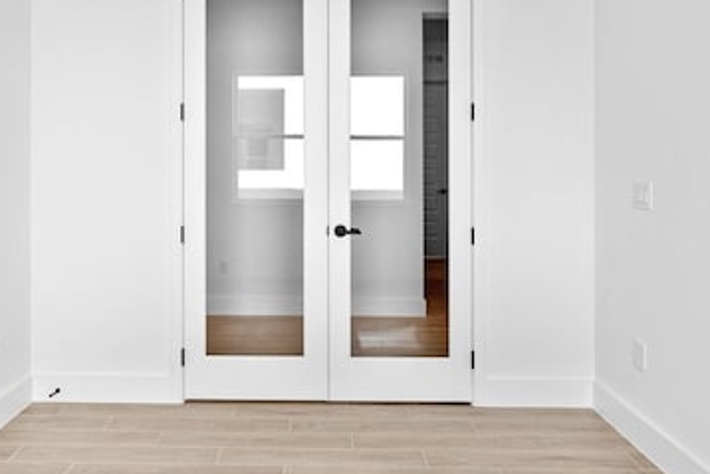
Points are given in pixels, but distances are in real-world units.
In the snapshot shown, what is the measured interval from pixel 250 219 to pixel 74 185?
0.94 metres

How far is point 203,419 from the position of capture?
3.81 meters

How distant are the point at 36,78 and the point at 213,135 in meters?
0.97

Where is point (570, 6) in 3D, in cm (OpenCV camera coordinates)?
(111, -119, 397)

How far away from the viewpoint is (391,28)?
13.1ft

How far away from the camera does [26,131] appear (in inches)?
152

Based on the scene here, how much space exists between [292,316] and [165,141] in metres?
1.13

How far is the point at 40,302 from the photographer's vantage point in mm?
3994

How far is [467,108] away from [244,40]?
4.01 ft

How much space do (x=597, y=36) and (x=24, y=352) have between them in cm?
335

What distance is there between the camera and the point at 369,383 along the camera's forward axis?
4.11 meters

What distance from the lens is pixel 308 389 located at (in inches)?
162

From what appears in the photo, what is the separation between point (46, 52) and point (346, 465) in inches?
100

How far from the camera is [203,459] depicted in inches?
130

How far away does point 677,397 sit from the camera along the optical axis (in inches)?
126

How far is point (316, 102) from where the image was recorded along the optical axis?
13.1 ft

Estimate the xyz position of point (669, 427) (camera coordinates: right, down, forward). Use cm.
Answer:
(127, 76, 328)

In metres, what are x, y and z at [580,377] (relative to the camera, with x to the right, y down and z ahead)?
(1.15, 0.72, 4.13)
